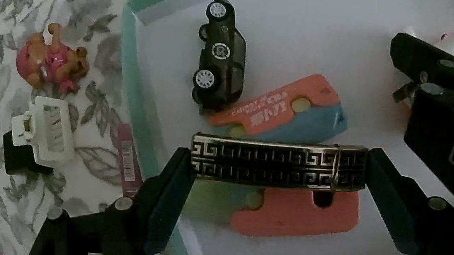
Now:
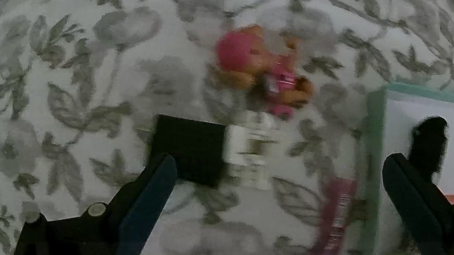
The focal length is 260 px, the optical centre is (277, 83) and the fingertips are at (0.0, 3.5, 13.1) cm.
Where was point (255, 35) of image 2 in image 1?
[33, 41]
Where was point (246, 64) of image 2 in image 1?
[30, 66]
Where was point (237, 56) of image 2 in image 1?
[22, 65]
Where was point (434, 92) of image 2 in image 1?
out of view
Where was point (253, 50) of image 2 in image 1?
[28, 54]
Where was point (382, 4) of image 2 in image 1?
out of view
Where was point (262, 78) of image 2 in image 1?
[42, 70]
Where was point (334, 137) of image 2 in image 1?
[115, 86]
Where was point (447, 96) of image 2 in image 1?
out of view
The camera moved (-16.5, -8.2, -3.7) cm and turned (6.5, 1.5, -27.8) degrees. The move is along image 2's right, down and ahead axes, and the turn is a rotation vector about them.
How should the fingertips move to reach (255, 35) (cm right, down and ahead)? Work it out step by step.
Same point in image 1: (33, 41)
Lens distortion: too large to triangulate
Estimated depth ≈ 18.5 cm
Right of the camera = (x − centre x) × depth ÷ focal length = (255 − 277) × 18.5 ÷ 260 = -1.6 cm
Down from the camera = (y − centre y) × depth ÷ focal length = (35 − 83) × 18.5 ÷ 260 = -3.4 cm
Offset = (right, down, depth) − fingertips = (-1.6, -3.4, 18.5) − (0.0, 3.5, 13.1) = (-1.6, -6.9, 5.4) cm
If I closed now, would that point be between the fingertips? no
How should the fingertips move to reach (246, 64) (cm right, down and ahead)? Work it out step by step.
Same point in image 1: (30, 66)
Lens distortion: too large to triangulate
Estimated depth ≈ 17.9 cm
Right of the camera = (x − centre x) × depth ÷ focal length = (246 − 277) × 17.9 ÷ 260 = -2.1 cm
Down from the camera = (y − centre y) × depth ÷ focal length = (64 − 83) × 17.9 ÷ 260 = -1.3 cm
Offset = (right, down, depth) − fingertips = (-2.1, -1.3, 17.9) − (0.0, 3.5, 13.1) = (-2.1, -4.8, 4.8) cm
If I closed now, would that point be between the fingertips? no
